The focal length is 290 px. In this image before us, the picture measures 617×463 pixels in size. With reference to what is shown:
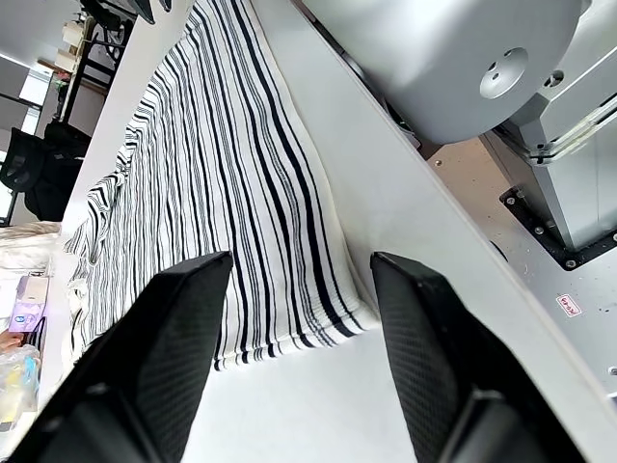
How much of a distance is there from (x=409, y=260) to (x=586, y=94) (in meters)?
0.206

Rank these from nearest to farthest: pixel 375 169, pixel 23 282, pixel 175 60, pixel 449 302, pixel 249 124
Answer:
pixel 449 302, pixel 375 169, pixel 249 124, pixel 175 60, pixel 23 282

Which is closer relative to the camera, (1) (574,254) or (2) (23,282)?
(1) (574,254)

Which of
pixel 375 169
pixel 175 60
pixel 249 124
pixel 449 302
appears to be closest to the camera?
pixel 449 302

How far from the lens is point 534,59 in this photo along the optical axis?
146 mm

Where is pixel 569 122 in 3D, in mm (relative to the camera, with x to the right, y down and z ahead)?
(181, -89, 203)

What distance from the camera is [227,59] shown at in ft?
0.767

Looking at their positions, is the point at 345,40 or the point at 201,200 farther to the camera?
the point at 201,200

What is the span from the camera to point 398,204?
4.24 inches

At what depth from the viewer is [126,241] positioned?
0.314m

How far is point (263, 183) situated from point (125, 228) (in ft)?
0.798

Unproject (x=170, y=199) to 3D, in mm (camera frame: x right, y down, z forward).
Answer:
(-122, -43, 254)

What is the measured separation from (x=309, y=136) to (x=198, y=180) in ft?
0.375

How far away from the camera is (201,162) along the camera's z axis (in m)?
0.225

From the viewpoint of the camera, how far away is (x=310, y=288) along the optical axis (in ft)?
0.408

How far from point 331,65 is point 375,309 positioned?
0.124 metres

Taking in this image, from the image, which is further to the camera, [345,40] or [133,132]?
[133,132]

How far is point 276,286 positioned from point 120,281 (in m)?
0.233

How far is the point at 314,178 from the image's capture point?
0.139 metres

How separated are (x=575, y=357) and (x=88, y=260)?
0.503 metres

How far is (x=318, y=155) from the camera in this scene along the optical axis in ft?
0.462

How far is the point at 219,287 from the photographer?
0.301 feet

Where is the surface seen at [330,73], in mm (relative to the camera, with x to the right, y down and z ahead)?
(10, -89, 148)
